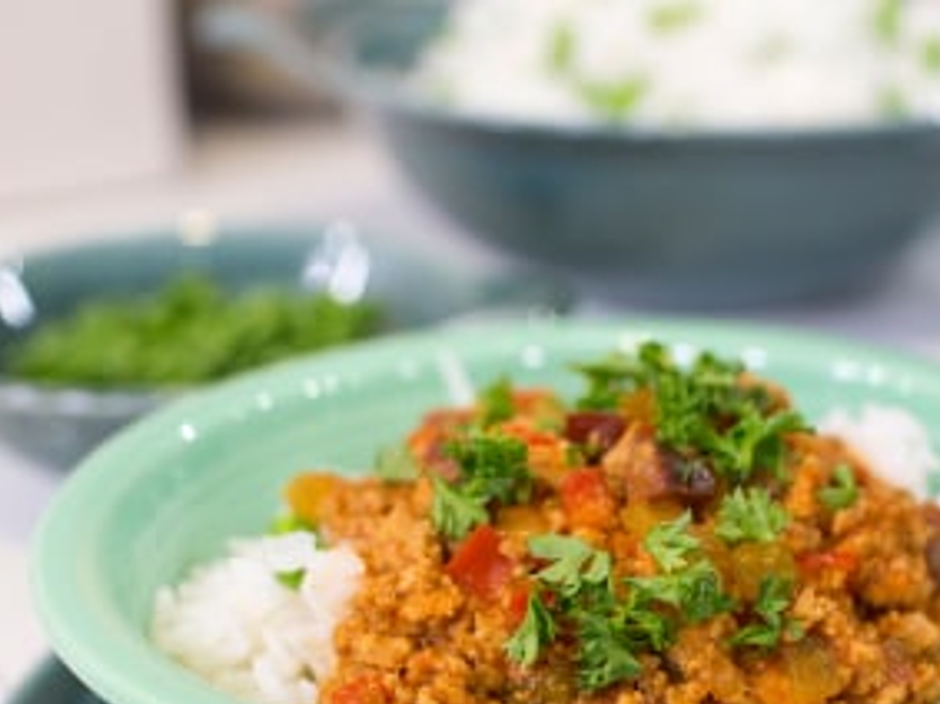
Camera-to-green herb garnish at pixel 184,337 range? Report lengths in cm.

66.3 centimetres.

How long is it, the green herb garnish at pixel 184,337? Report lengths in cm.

8.6 centimetres.

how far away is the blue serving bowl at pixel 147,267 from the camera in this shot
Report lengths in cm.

73.9 centimetres.

